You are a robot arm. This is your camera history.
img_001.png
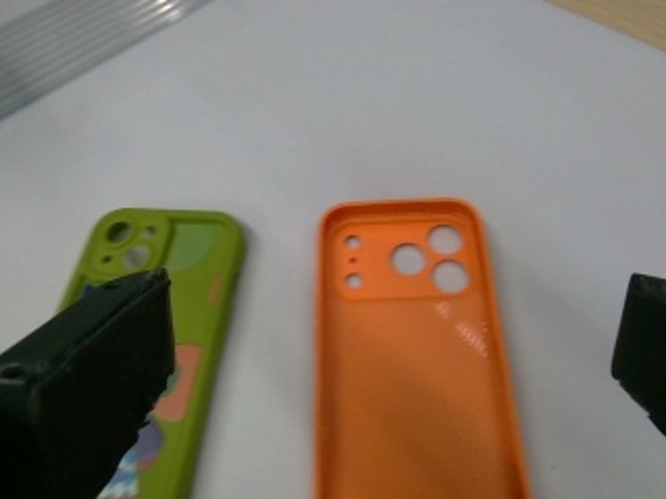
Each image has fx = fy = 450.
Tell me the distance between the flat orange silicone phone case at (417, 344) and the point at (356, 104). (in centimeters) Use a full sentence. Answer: Taking depth into account, the flat orange silicone phone case at (417, 344) and the point at (356, 104) are 14.6 centimetres apart.
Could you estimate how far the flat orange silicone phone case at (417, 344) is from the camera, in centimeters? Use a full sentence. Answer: Looking through the camera, the flat orange silicone phone case at (417, 344) is about 18.8 centimetres away.
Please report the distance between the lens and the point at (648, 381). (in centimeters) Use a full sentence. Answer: The point at (648, 381) has a depth from the camera of 8.1 centimetres.
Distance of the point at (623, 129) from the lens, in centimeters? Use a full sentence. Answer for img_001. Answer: From where the picture was taken, the point at (623, 129) is about 23.2 centimetres away.
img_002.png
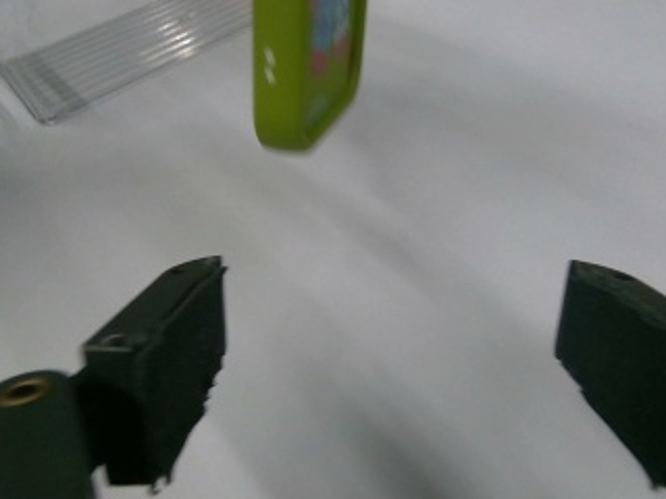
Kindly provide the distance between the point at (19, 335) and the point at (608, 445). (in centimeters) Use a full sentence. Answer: The vector from the point at (19, 335) to the point at (608, 445) has a length of 22.1 centimetres.
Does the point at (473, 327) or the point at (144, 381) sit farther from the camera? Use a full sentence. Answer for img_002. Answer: Of the point at (473, 327) and the point at (144, 381), the one with the larger depth is the point at (473, 327).
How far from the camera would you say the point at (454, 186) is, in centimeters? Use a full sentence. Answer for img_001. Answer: The camera sees the point at (454, 186) at a depth of 22.7 centimetres.
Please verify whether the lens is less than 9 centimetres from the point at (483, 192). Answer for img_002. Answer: no
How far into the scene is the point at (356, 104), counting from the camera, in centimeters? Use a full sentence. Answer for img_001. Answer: Relative to the camera, the point at (356, 104) sits at a depth of 26.3 centimetres.
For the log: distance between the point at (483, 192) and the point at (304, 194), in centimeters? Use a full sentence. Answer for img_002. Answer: The distance from the point at (483, 192) to the point at (304, 194) is 8.4 centimetres.
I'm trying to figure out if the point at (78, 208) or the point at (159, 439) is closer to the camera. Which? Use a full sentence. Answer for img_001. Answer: Measured from the camera, the closer of the point at (78, 208) and the point at (159, 439) is the point at (159, 439).
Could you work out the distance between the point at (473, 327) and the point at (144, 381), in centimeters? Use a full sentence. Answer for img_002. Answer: From the point at (473, 327) to the point at (144, 381) it is 13.0 centimetres.
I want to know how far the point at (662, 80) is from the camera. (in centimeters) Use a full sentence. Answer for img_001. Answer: The range from the camera to the point at (662, 80) is 24.6 centimetres.
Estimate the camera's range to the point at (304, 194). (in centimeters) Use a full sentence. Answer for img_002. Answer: Measured from the camera, the point at (304, 194) is 21.9 centimetres away.
